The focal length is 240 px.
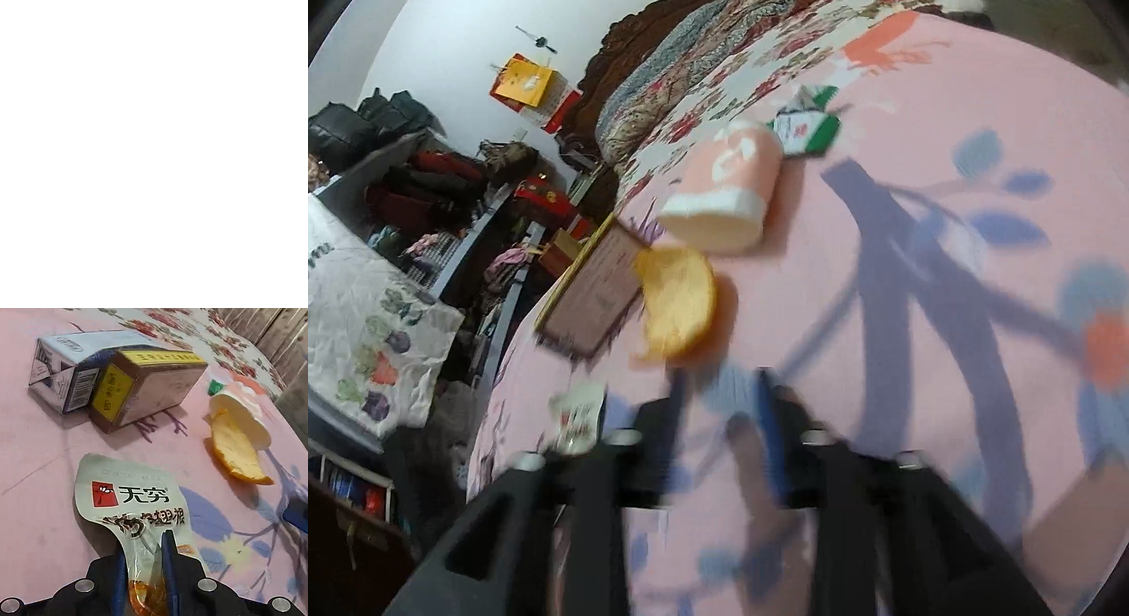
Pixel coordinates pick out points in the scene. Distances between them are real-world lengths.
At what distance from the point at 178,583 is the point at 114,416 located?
121mm

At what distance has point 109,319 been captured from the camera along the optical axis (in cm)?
57.5

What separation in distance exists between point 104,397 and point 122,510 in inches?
3.19

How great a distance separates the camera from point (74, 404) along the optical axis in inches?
6.24

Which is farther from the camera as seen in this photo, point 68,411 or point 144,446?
point 144,446

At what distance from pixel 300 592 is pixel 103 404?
0.25m

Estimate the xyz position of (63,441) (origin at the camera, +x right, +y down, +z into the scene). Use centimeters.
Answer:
(-6.0, -1.4, 15.3)

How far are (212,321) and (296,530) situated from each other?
1429mm

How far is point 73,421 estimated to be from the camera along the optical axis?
0.555ft

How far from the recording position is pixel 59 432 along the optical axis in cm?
15.6

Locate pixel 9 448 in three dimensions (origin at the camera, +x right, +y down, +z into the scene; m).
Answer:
(-0.088, -0.010, 0.130)

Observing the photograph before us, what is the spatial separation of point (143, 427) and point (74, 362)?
0.09 m

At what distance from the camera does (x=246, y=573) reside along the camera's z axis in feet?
0.53

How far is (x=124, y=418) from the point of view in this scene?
18.0 cm

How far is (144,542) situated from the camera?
127 millimetres

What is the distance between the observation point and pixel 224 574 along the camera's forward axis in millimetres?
152

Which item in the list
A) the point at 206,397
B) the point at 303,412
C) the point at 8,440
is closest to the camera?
the point at 8,440

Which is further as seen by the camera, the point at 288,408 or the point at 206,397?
the point at 288,408

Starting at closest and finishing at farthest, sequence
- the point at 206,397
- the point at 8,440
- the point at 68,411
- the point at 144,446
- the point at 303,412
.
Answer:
the point at 8,440
the point at 68,411
the point at 144,446
the point at 206,397
the point at 303,412

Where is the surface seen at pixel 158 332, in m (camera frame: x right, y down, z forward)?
(0.016, -0.403, 0.676)

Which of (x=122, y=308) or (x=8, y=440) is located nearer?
(x=8, y=440)

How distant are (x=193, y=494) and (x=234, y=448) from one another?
0.263 feet

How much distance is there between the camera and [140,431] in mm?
201
